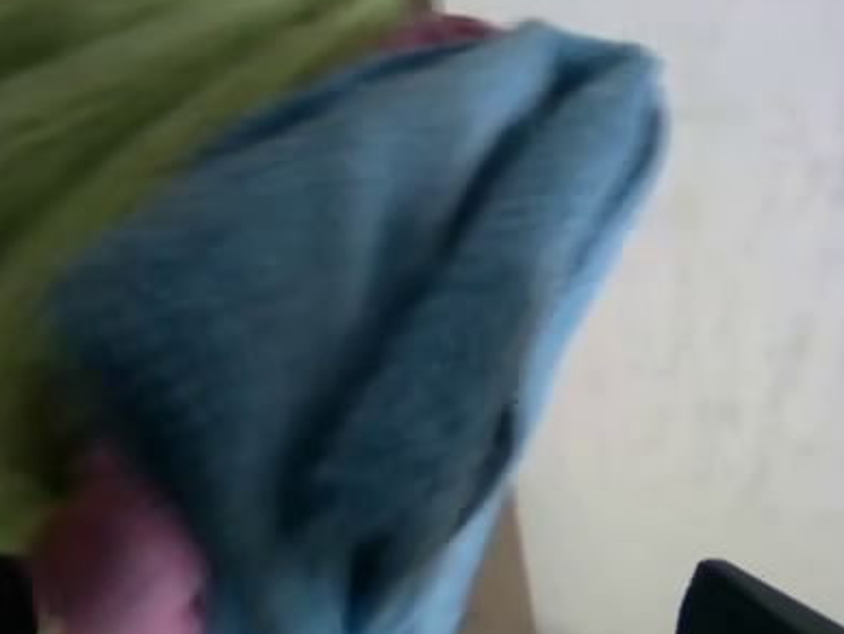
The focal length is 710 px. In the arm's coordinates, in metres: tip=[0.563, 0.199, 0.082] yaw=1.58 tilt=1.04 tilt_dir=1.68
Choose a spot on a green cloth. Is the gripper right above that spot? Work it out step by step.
Green cloth: pixel (29, 118)
Going straight down, the gripper lands at: (155, 515)
Error right in the image ≈ 0.012 m, ignoring height (the point only appears left of the landing spot because of the viewpoint)
Error up in the image ≈ 0.058 m
Image right, in the arm's axes = (cos(yaw), sin(yaw)) = (cos(1.58), sin(1.58)) = (-0.009, 1.000)
Image up, in the arm's axes = (-sin(yaw), cos(yaw)) = (-1.000, -0.009)
Move = error right · image right + error up · image up = 0.012 · (-0.009, 1.000) + 0.058 · (-1.000, -0.009) = (-0.058, 0.011) m
New position = tip + move = (0.563, 0.199) + (-0.058, 0.011) = (0.505, 0.210) m
Length of the move = √((-0.058)² + 0.011²) = 0.059 m
Lined up (within 0.02 m)? 0.059 ≥ 0.02, so no
